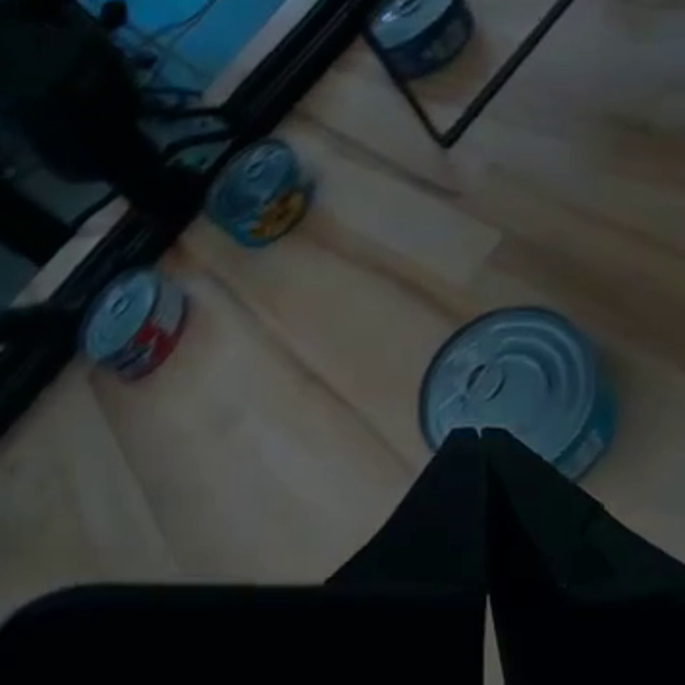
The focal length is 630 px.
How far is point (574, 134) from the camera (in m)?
0.38
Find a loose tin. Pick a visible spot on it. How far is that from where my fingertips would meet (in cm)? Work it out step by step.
Where the fingertips would meet: at (481, 446), depth ≈ 10.9 cm
Loose tin: at (514, 392), depth ≈ 27.8 cm
Forward = object depth − fingertip depth = 27.8 − 10.9 = 16.9 cm
Right of the fingertips ≈ 3.1 cm
Down from the fingertips ≈ 0.5 cm
Total distance = √(forward² + right² + down²) = √(16.9² + 3.1² + 0.5²) = 17.2 cm
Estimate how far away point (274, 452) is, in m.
0.37
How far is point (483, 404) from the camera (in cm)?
28.3
